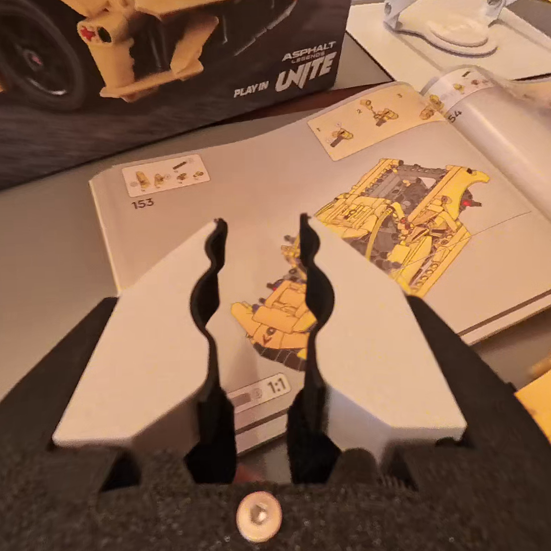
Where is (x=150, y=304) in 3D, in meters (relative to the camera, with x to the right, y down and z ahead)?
(-0.030, 0.007, 0.091)

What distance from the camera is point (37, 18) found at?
17.3 cm

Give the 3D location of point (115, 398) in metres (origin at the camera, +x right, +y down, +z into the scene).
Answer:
(-0.029, 0.022, 0.070)

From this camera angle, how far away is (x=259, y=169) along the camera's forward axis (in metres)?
0.258

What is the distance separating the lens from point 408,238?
231mm

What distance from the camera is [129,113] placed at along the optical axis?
23.5 centimetres

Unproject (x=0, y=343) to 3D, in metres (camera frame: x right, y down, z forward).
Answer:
(-0.136, 0.033, 0.185)

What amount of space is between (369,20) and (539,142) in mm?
238

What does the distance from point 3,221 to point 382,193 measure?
0.236 metres

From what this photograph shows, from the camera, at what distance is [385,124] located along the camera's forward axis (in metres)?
0.266

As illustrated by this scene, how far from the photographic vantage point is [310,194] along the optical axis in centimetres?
24.9

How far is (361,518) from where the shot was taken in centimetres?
5.2

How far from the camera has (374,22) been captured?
39.0cm

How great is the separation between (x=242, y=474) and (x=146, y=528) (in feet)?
0.433

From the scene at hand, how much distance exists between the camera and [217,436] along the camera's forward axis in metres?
0.168
